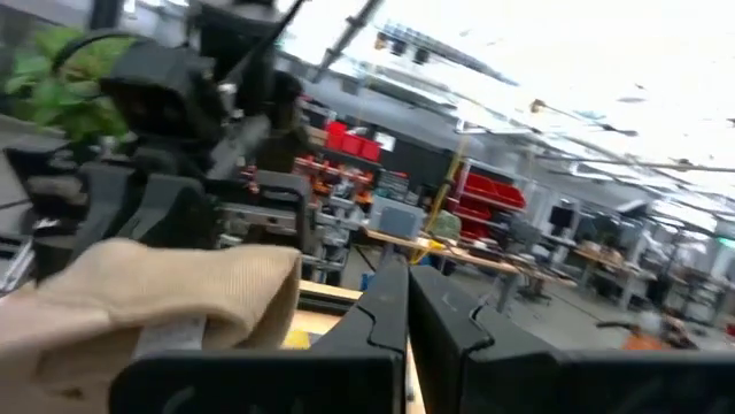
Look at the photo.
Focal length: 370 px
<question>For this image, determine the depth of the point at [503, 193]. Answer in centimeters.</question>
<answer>409.7</answer>
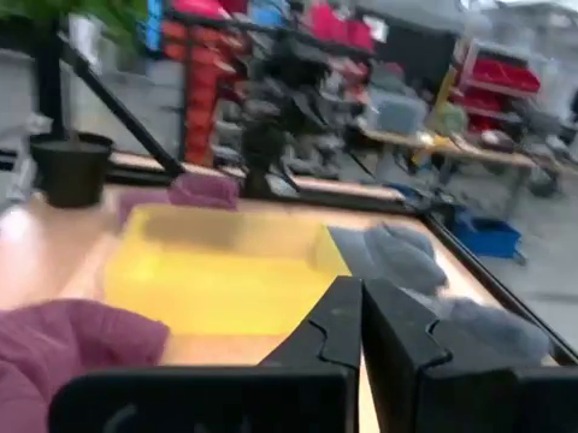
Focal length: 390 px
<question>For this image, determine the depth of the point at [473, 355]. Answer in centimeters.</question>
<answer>5.9</answer>
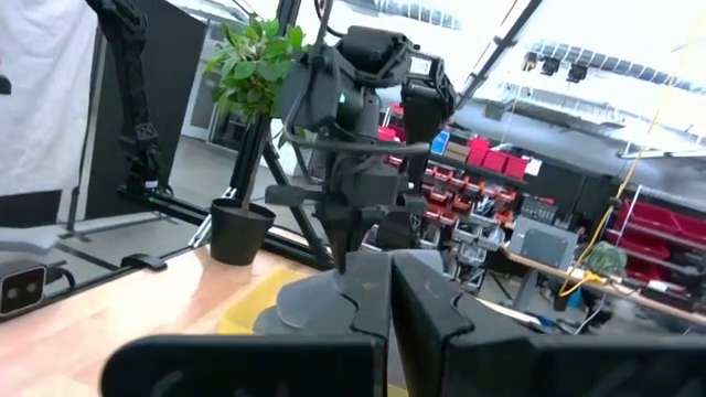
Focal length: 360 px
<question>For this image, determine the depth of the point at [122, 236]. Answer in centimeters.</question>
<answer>245.4</answer>
